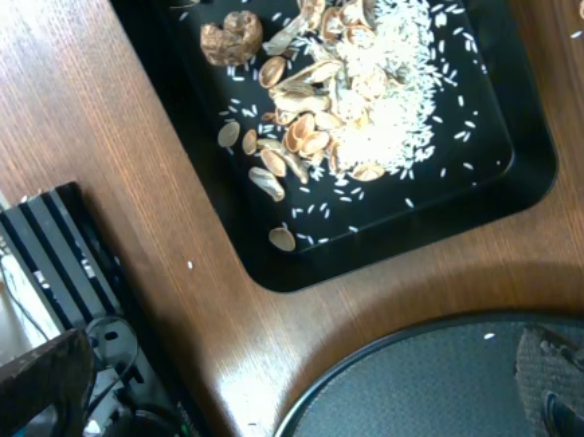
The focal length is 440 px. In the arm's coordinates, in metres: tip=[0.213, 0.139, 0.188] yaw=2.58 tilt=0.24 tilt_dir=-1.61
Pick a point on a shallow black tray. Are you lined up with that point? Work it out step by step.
Shallow black tray: at (463, 200)
Going straight down, the gripper lands at: (344, 174)
Offset right in the image ≈ 0.077 m
Offset up in the image ≈ -0.013 m
Image right, in the arm's axes = (cos(yaw), sin(yaw)) = (cos(2.58), sin(2.58)) = (-0.846, 0.533)
Image up, in the arm's axes = (-sin(yaw), cos(yaw)) = (-0.533, -0.846)
Move = offset right × image right + offset up × image up = 0.077 × (-0.846, 0.533) + (-0.013) × (-0.533, -0.846) = (-0.058, 0.052) m
Goal = tip + move = (0.213, 0.139) + (-0.058, 0.052) = (0.155, 0.191) m
Distance to move = √((-0.058)² + 0.052²) = 0.078 m
Lined up (within 0.02 m)? 0.078 ≥ 0.02, so no
